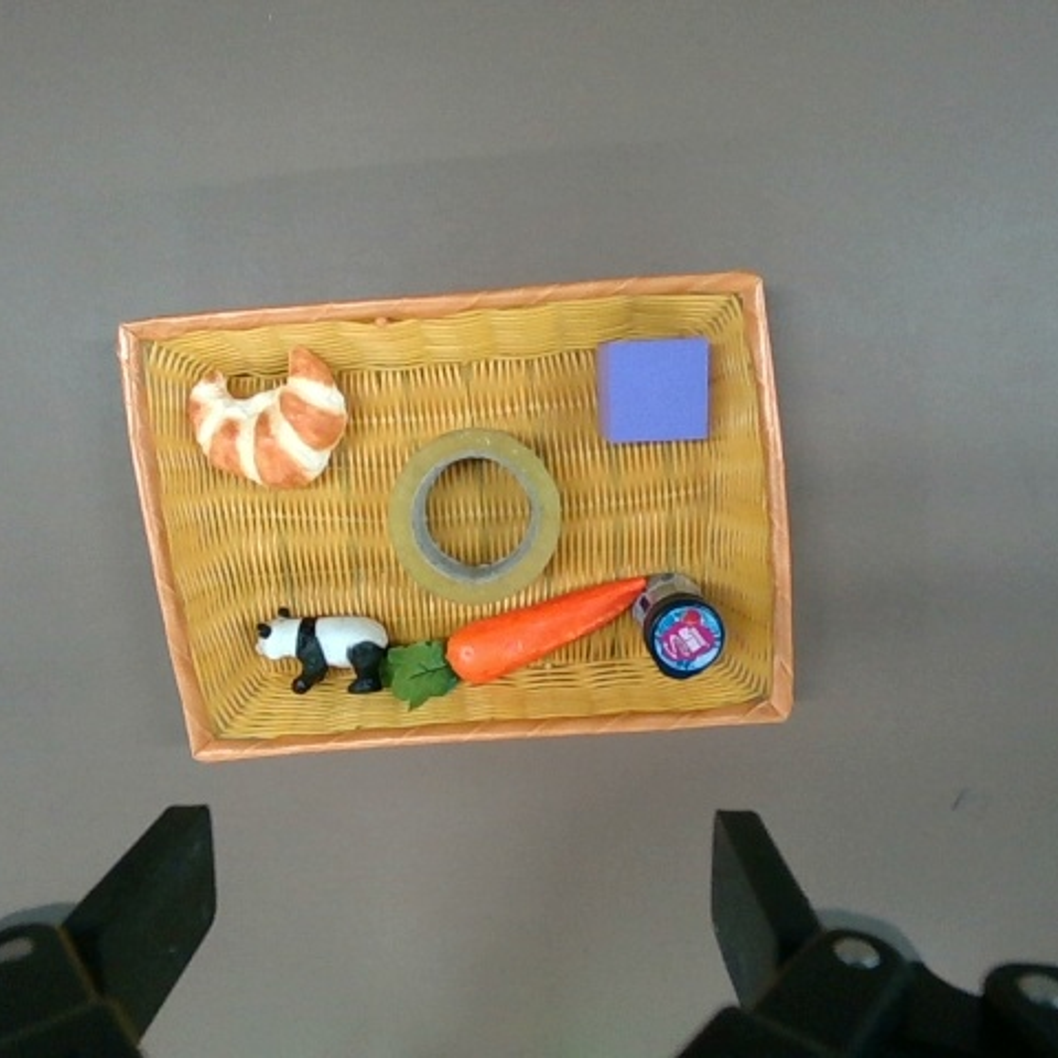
**Question:** Suppose the croissant-like toy at column 276, row 439 gets flicked horizontally so it leaves the picture as soon as possible. Does it go left or right?
**Answer:** Left.

**Question:** In a smallest-to-largest lineup, would putting the tape after the yellow tray at column 437, row 364 be a mistake?
**Answer:** Yes.

**Question:** Which would survive longer if the image were gradually cropped from the left: the tape or the croissant-like toy at column 276, row 439?
**Answer:** The tape.

**Question:** If you rescaled a life-size picture of the yellow tray at column 437, row 364 to the real size of the tape, would it get smaller?
**Answer:** Yes.

**Question:** Does the right side of the frame lie nearer to the black-and-white toy at column 325, row 644 than the left side does?
**Answer:** No.

**Question:** If y counts upward from the bottom of the image, does max(y of the croissant-like toy at column 276, row 439, y of the black-and-white toy at column 325, row 644) equal the y of the croissant-like toy at column 276, row 439?
**Answer:** Yes.

